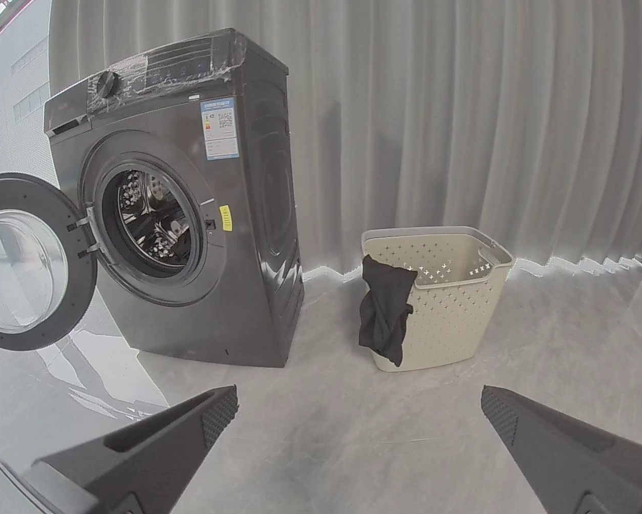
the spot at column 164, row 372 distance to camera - 76 cm
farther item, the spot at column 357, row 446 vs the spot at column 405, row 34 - the spot at column 405, row 34
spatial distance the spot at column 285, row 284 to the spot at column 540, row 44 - 132 cm
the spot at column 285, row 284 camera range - 78 cm
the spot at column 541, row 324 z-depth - 78 cm
